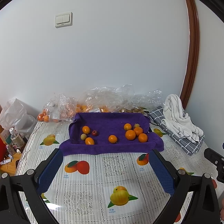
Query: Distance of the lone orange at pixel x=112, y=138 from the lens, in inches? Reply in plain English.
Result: The distance between the lens and the lone orange at pixel x=112, y=138 is 15.1 in.
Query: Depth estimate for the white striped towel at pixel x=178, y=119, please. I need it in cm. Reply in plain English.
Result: The camera sees the white striped towel at pixel x=178, y=119 at a depth of 43.0 cm.
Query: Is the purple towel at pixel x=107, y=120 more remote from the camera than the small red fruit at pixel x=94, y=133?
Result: Yes.
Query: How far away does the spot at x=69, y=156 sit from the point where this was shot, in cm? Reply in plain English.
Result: The spot at x=69, y=156 lies at roughly 32.4 cm from the camera.
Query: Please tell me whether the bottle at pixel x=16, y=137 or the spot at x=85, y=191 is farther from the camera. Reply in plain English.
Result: Of the bottle at pixel x=16, y=137 and the spot at x=85, y=191, the camera is farther from the bottle at pixel x=16, y=137.
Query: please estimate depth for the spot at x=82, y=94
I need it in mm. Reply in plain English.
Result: The estimated depth of the spot at x=82, y=94 from the camera is 561 mm.
